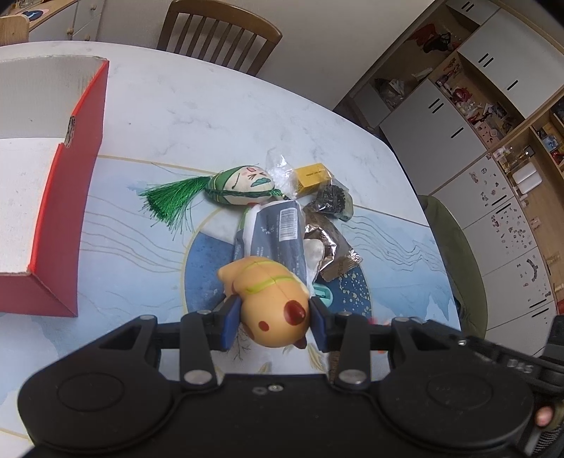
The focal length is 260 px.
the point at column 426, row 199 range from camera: 65 centimeters
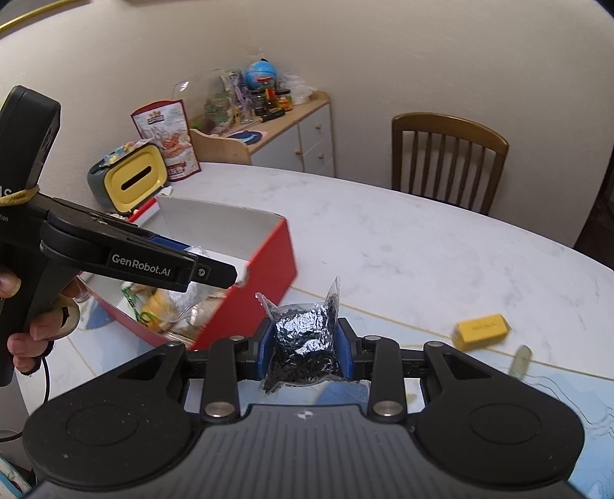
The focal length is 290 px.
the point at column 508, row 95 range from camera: 73 centimeters
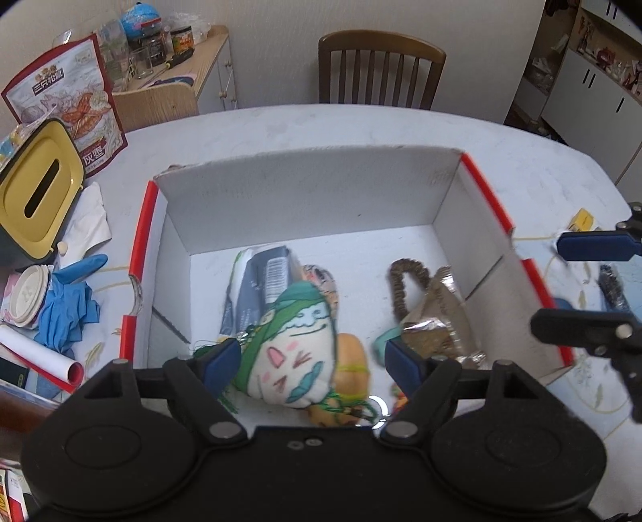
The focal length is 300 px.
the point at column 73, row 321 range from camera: 22 centimeters
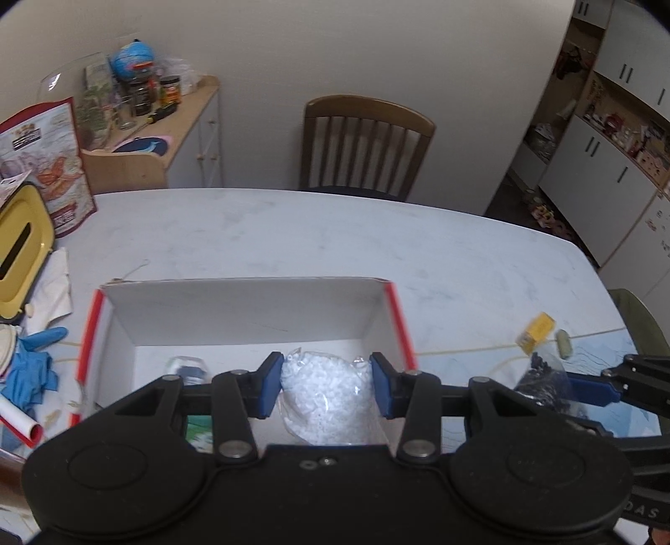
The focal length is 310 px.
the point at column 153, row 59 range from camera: 65 centimeters
